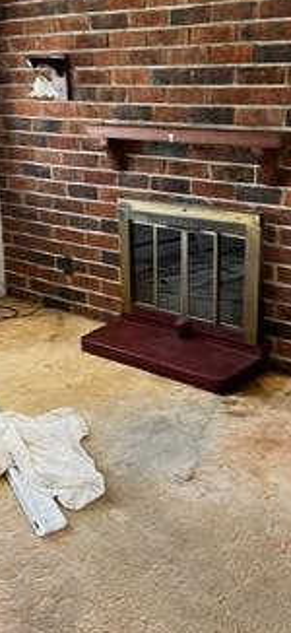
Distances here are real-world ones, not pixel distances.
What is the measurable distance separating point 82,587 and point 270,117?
2.16 metres

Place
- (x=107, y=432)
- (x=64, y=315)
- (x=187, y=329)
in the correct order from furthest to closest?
(x=64, y=315)
(x=187, y=329)
(x=107, y=432)

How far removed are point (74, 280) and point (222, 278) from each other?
4.08ft

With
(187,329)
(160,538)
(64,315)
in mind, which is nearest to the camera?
(160,538)

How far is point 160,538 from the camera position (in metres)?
2.34

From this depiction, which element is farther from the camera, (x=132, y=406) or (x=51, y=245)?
(x=51, y=245)

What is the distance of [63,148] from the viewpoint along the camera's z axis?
14.2 ft

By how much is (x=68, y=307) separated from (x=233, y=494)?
7.77 ft

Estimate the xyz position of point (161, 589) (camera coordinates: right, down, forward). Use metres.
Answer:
(0.05, 0.78, 2.11)

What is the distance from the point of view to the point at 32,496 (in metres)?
2.60

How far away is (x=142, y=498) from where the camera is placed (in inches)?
101

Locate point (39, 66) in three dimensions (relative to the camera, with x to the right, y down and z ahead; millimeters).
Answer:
(-633, -1488, 4145)

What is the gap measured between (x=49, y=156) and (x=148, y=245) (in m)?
0.98

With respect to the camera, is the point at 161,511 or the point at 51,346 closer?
the point at 161,511

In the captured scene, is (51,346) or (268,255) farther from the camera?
(51,346)

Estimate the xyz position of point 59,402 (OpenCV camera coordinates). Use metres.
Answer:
(-0.39, 0.39, 3.34)

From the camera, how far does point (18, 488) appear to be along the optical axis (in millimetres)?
2661

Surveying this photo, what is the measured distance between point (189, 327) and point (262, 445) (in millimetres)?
1069

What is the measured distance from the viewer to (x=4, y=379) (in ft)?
11.9

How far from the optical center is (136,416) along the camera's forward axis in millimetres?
3174

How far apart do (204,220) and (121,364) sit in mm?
873

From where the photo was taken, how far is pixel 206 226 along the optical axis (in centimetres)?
364

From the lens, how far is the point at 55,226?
4564 mm
